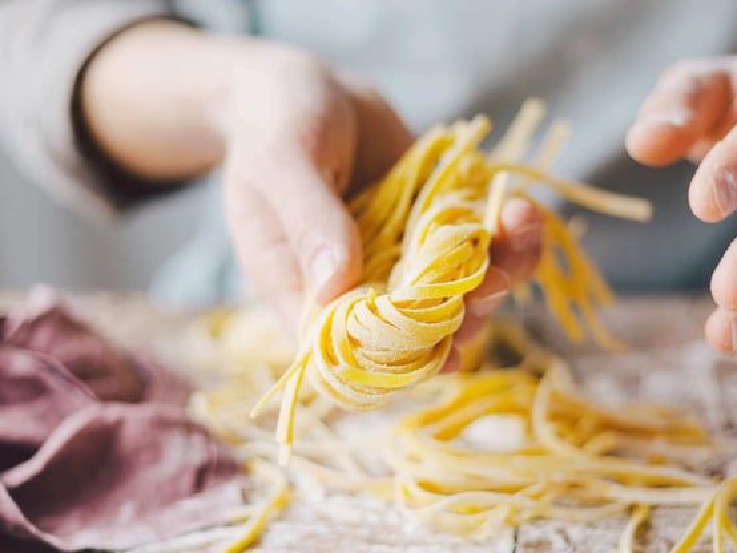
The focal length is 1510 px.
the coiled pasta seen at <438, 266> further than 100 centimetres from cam nope
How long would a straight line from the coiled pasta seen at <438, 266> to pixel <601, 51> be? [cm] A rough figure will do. 32
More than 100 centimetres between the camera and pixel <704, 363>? nope
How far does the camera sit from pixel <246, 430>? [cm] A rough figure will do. 70
